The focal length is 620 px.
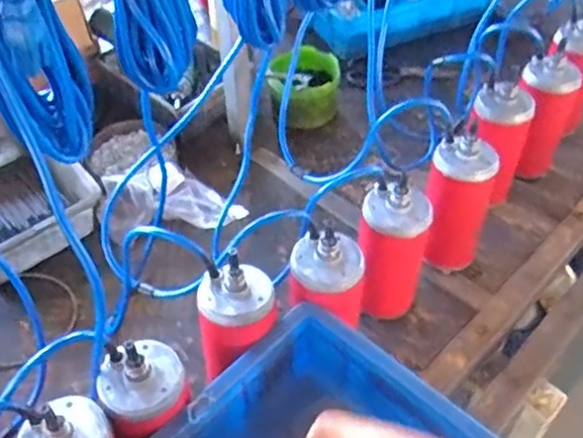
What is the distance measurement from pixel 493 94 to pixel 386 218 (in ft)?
0.886

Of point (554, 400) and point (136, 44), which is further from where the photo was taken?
point (554, 400)

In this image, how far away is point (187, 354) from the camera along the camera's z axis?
0.744 metres

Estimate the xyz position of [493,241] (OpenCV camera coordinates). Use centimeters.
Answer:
(28.0, 3.1, 85.8)

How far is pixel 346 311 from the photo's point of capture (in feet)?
2.170

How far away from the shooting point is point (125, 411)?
20.31 inches

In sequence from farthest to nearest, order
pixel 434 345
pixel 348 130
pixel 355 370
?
pixel 348 130 > pixel 434 345 > pixel 355 370

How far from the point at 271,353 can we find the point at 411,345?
0.229 m

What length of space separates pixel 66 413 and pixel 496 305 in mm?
521

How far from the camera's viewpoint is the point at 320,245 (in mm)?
610

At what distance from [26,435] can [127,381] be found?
0.289 feet

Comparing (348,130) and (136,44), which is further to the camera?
(348,130)

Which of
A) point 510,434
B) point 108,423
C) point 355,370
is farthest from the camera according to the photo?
point 510,434

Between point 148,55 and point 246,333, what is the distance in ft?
0.892

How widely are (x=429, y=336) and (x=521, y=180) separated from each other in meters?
0.315

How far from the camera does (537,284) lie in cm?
81.1

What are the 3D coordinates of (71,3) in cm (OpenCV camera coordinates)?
(-33.4, -32.7, 93.7)

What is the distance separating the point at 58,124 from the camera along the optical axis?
1.714ft

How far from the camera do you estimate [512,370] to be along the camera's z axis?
0.703 meters

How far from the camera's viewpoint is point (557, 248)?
0.829 meters

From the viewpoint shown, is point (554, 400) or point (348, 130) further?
point (348, 130)

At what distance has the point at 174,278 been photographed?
0.807m

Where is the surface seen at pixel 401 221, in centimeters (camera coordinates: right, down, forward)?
(11.7, 0.3, 65.8)
